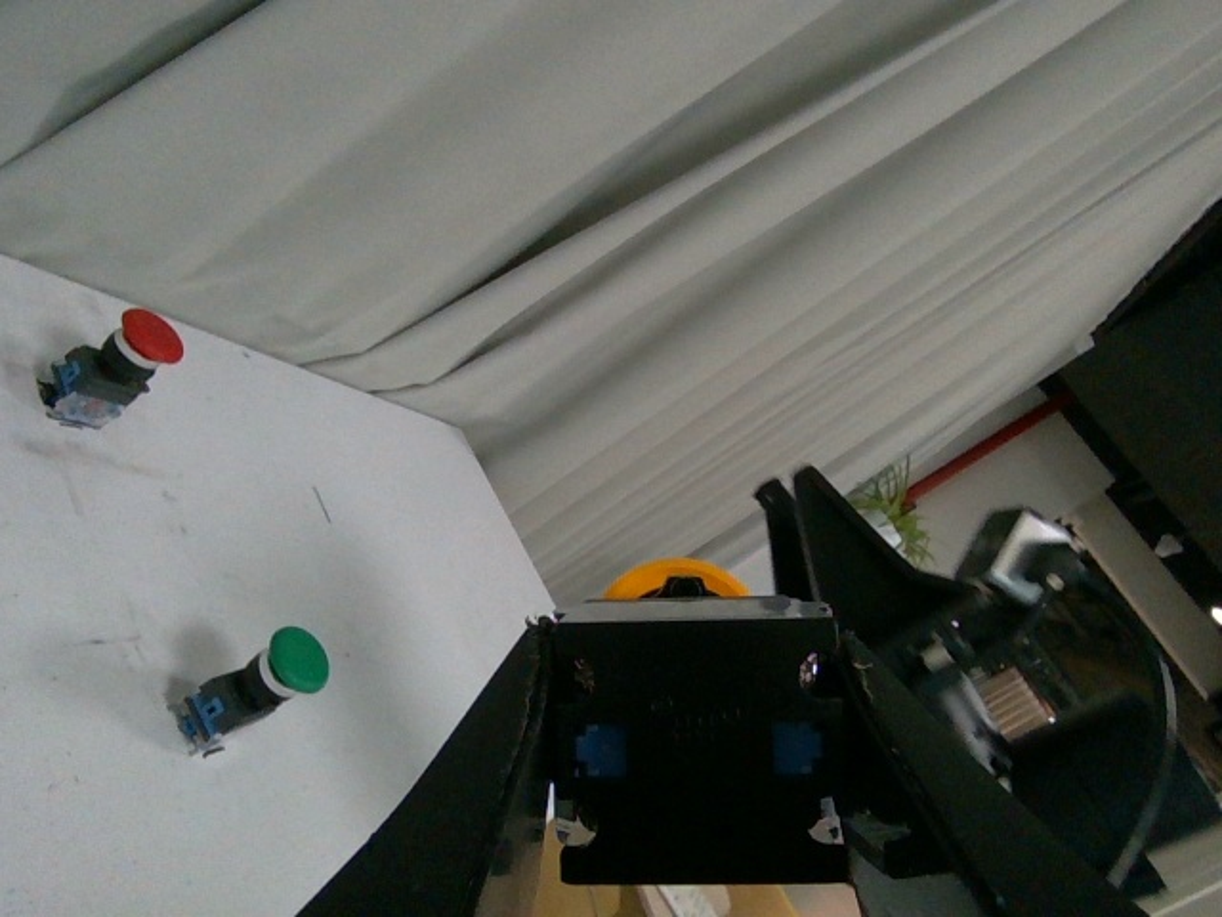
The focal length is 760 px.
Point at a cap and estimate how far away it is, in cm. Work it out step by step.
Location: (298, 663)
Edges: (297, 627), (297, 690)
Size in the image = 690 - 627 = 63 px
Actual size ≈ 3.4 cm
Depth = focal length * actual size / size in the image = 760 * 3.4 / 63 = 41.0 cm
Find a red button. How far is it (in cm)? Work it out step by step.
Location: (149, 335)
Edges: (125, 336), (178, 336)
Size in the image = 178 - 125 = 53 px
Actual size ≈ 3.0 cm
Depth = focal length * actual size / size in the image = 760 * 3.0 / 53 = 43.0 cm
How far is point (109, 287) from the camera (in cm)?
53.2
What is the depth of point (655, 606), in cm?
9.6
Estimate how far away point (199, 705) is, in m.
0.394
